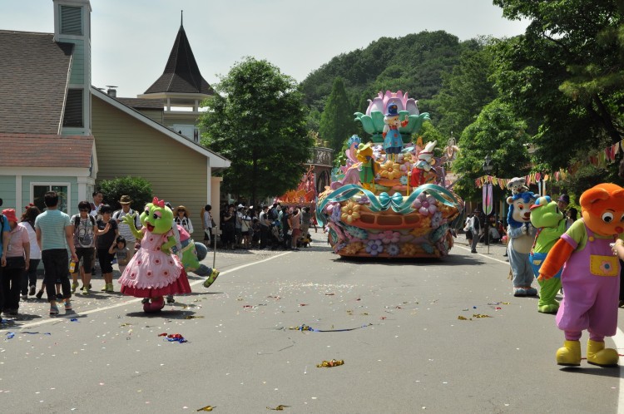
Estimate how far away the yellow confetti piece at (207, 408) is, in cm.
584.8
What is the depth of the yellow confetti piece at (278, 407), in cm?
588.1
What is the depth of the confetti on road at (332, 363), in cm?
745.7
